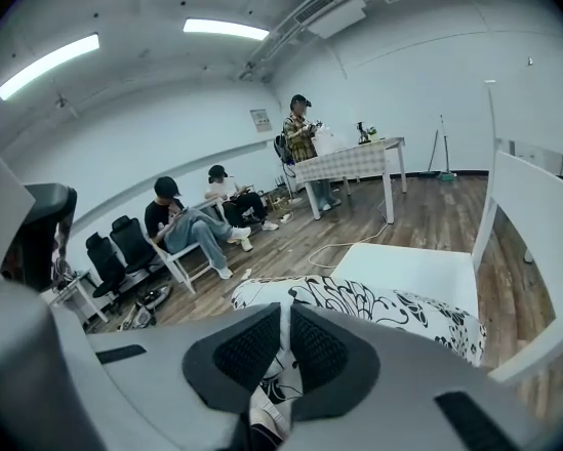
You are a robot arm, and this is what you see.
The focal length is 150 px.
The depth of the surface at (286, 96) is 304.6 centimeters.
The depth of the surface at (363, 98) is 206.1 centimeters.
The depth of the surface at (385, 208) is 157.3 centimeters.
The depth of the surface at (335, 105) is 246.3 centimeters.
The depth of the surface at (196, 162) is 246.6 centimeters.
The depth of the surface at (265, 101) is 304.7 centimeters.
